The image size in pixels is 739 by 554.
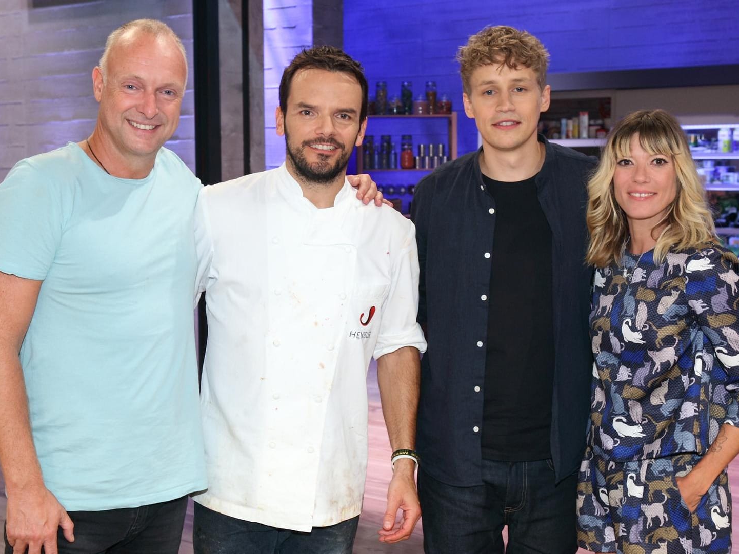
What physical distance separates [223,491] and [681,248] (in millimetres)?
1084

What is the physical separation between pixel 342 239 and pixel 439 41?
726 centimetres

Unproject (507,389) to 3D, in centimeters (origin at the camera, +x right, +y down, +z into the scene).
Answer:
(32, 26, 206)

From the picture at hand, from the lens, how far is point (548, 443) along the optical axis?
2.04 meters

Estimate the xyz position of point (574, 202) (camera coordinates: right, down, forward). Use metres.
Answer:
(0.48, -0.18, 2.12)

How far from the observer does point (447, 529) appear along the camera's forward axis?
2.07m

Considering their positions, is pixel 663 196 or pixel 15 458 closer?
pixel 15 458

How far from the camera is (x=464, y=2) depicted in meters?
8.57

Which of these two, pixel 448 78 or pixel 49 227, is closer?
pixel 49 227

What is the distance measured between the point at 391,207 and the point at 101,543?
93cm

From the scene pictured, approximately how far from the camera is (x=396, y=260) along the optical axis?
198 centimetres

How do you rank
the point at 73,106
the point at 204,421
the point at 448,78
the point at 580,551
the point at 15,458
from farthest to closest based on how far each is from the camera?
1. the point at 448,78
2. the point at 73,106
3. the point at 580,551
4. the point at 204,421
5. the point at 15,458

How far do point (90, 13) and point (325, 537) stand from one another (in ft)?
17.6

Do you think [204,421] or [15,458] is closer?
[15,458]

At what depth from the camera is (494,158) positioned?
7.03 feet

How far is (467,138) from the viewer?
8.76m

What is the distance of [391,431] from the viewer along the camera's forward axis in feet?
6.65

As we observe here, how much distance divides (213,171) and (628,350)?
4015 mm

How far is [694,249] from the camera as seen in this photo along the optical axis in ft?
6.28

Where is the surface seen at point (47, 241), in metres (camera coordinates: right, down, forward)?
(-0.57, -0.06, 1.57)

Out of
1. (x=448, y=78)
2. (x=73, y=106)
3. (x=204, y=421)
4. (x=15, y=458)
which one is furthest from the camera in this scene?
(x=448, y=78)

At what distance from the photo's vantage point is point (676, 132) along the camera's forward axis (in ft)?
6.53

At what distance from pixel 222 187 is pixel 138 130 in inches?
9.8
